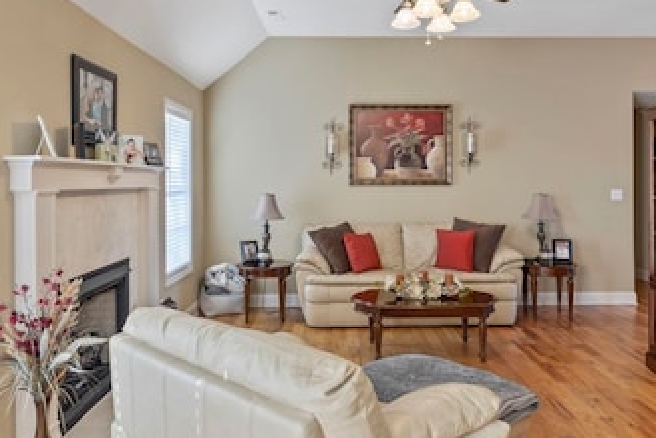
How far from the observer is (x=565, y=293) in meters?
6.12

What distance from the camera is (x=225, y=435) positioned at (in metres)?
1.49

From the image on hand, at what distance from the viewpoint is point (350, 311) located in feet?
17.2

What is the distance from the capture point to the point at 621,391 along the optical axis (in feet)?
12.0

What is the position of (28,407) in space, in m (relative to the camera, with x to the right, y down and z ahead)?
(-1.36, 0.85, 2.63)

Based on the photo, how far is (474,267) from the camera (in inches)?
217

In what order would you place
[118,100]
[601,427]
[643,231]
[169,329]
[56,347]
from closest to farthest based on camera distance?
[169,329]
[56,347]
[601,427]
[118,100]
[643,231]

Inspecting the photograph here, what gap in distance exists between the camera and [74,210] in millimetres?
3073

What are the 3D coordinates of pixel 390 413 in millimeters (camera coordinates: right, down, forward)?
(184, 553, 1629)

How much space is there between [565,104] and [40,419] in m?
5.62

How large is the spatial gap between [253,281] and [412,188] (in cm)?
202

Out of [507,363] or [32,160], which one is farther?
[507,363]

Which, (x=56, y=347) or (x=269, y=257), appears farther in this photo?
(x=269, y=257)

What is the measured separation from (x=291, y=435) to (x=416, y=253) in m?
4.58

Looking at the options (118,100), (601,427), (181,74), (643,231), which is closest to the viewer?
(601,427)

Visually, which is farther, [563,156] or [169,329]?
[563,156]

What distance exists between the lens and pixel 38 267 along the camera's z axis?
262 cm

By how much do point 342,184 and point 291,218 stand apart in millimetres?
683

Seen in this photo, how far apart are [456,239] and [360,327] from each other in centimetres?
131

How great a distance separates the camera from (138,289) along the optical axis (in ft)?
13.5

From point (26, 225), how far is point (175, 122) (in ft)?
9.66

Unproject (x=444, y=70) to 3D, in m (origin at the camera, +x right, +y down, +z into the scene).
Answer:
(1.30, -1.65, 5.96)

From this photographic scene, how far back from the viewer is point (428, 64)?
596 cm
